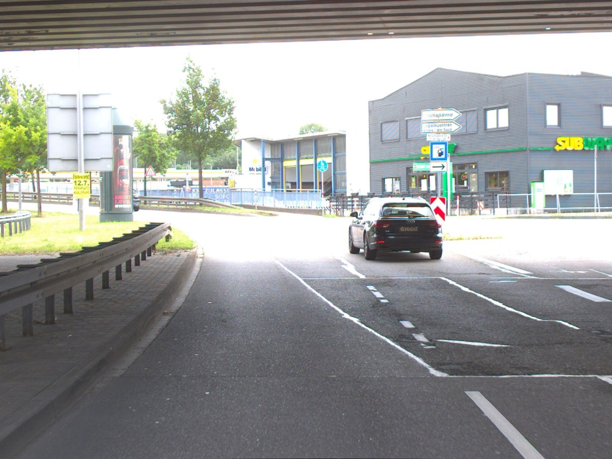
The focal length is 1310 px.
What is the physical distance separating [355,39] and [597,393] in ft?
65.2

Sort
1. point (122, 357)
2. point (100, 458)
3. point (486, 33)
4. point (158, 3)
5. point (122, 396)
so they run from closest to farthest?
point (100, 458)
point (122, 396)
point (122, 357)
point (158, 3)
point (486, 33)

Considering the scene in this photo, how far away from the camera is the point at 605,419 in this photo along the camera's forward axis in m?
9.43

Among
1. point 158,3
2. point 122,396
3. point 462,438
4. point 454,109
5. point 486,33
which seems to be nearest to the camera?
point 462,438

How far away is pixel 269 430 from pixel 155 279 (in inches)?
517

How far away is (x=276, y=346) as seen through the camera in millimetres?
13987

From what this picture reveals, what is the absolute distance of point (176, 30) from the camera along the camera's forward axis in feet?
92.0

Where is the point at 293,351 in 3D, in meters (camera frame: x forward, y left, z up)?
(13.46, 0.13, -1.25)

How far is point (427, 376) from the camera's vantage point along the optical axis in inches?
460

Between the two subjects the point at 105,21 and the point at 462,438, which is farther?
the point at 105,21

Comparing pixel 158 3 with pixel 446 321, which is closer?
pixel 446 321

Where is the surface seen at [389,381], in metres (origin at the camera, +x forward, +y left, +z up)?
(11.49, -0.73, -1.32)

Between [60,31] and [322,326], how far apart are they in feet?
45.8

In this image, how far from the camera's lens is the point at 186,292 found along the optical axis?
19.8m

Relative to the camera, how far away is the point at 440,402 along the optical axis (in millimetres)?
10155

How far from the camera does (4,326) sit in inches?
466

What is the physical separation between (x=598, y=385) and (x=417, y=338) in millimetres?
3891

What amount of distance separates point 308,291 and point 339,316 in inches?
164

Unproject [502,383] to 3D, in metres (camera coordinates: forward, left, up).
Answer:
(11.34, -1.70, -1.32)

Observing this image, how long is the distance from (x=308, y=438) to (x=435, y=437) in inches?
33.1

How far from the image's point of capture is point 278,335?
1516 centimetres

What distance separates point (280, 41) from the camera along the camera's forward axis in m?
29.9

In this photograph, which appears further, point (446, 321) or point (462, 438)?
point (446, 321)
